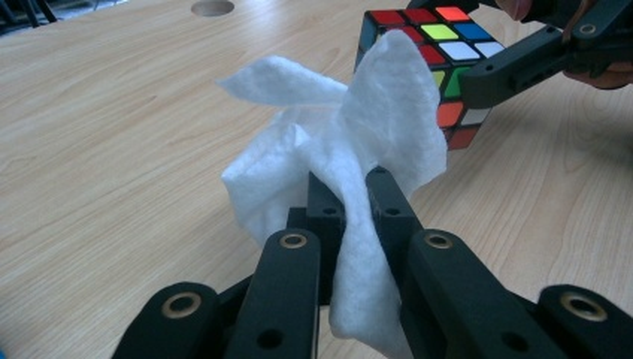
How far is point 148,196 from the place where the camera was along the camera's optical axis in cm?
20.0

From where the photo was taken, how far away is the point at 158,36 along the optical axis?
0.328 metres

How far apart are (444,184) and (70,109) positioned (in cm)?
28.4

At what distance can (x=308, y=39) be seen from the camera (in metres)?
0.334

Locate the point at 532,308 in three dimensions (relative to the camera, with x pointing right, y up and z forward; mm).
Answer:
(43, -26, 64)

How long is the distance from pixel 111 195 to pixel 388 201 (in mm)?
186

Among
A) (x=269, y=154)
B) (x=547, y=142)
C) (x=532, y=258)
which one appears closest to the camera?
(x=269, y=154)

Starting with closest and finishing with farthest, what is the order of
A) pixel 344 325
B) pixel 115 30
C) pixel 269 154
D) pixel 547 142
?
pixel 344 325 → pixel 269 154 → pixel 547 142 → pixel 115 30

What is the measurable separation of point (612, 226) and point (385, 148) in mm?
193

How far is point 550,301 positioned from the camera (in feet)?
0.186

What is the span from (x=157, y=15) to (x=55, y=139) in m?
0.202

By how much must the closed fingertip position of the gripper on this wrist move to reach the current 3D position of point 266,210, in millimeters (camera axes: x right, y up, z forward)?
(-28, -4, 6)

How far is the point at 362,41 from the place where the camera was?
0.577 feet

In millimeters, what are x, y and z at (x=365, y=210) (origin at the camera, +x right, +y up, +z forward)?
(12, -8, 83)

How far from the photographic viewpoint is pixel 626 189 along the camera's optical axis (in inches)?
8.56

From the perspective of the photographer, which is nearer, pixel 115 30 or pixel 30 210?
pixel 30 210

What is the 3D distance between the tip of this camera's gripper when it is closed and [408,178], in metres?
0.024

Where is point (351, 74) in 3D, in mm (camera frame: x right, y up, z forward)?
(32, 97, 296)

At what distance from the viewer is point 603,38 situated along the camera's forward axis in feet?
0.416

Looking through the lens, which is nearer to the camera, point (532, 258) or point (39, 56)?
point (532, 258)

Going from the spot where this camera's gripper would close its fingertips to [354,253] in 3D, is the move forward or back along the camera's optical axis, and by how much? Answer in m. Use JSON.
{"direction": "back", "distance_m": 0.037}

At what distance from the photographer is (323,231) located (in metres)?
0.080

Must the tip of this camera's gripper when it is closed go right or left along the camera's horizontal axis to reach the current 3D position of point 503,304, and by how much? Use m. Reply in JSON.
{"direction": "right", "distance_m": 0.021}

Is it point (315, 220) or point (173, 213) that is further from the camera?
point (173, 213)

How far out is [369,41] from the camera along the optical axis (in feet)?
0.551

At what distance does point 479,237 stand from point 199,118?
211 millimetres

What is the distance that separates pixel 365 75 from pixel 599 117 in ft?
0.937
